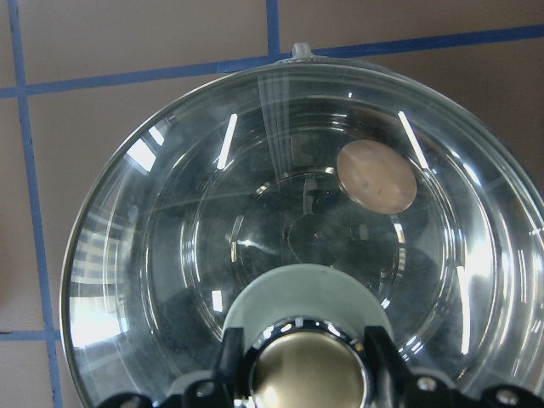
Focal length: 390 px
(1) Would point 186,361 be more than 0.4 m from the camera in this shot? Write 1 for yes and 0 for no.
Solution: 0
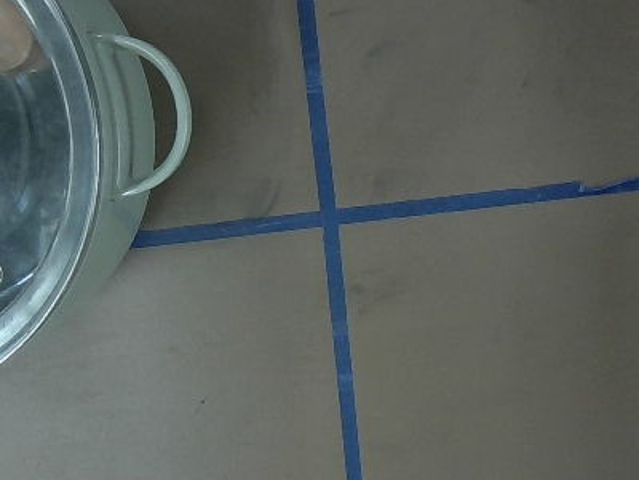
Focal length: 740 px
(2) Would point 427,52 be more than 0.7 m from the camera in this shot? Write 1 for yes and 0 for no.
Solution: 0
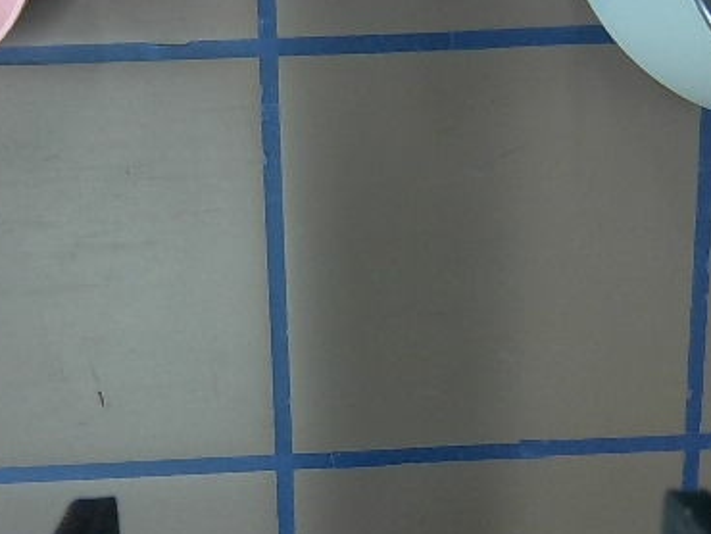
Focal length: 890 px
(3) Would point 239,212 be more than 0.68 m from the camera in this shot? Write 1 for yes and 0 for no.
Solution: 0
